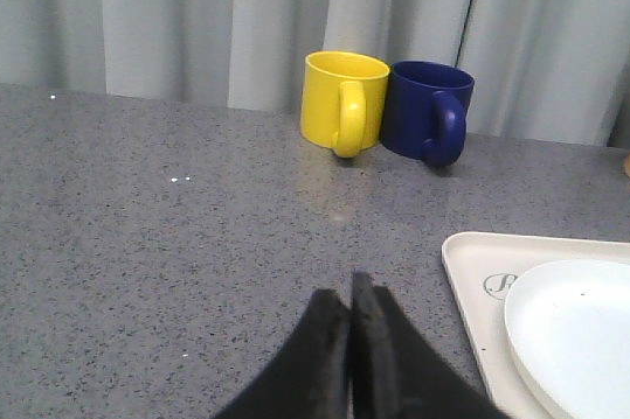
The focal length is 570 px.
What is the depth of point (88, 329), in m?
0.336
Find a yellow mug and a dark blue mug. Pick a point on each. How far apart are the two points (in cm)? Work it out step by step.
Yellow mug: at (345, 82), depth: about 55.9 cm
Dark blue mug: at (429, 93), depth: about 56.4 cm
Gap across the image: about 8.4 cm
Depth gap = 56.4 - 55.9 = 0.5 cm
Straight-line distance = sqrt(gap across the image^2 + depth gap^2) = sqrt(8.4^2 + 0.5^2) = 8.4 cm
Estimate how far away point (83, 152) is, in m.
0.524
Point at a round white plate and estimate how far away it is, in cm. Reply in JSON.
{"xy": [616, 343], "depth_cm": 38.1}
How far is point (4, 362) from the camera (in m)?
0.309
